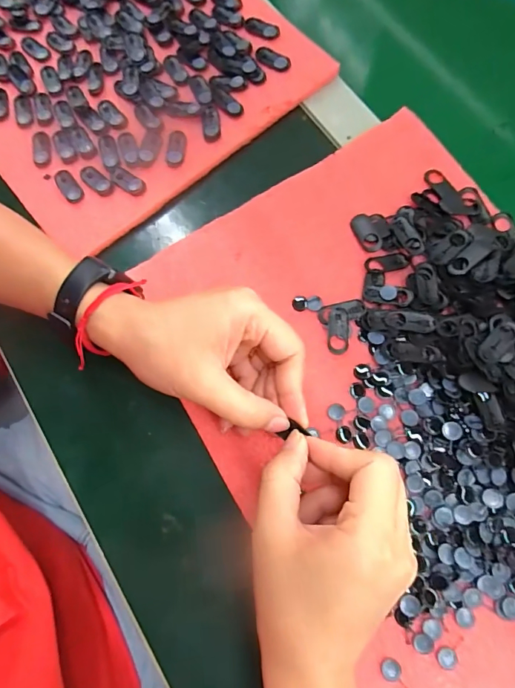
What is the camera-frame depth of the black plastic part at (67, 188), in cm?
32.7
